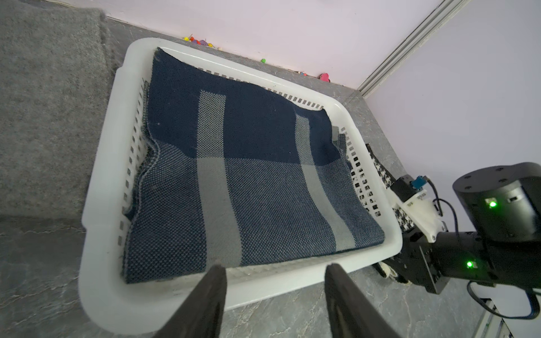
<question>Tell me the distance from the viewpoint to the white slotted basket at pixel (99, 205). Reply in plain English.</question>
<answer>The white slotted basket at pixel (99, 205) has a depth from the camera of 12.7 cm.</answer>
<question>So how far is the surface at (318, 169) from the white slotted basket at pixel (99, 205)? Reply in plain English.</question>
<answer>The surface at (318, 169) and the white slotted basket at pixel (99, 205) are 26.5 cm apart.</answer>
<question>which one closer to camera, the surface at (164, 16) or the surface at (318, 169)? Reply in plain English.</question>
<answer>Of the surface at (164, 16) and the surface at (318, 169), nearest the camera position is the surface at (318, 169).</answer>
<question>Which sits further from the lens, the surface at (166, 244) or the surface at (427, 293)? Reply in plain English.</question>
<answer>Comparing the surface at (427, 293) with the surface at (166, 244), the object at greater depth is the surface at (427, 293).</answer>
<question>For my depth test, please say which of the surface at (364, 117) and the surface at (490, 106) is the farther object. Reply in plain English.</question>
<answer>Comparing the surface at (490, 106) and the surface at (364, 117), the more distant object is the surface at (364, 117).</answer>
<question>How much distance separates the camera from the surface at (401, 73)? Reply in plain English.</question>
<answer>The distance between the lens and the surface at (401, 73) is 65.6 cm.</answer>
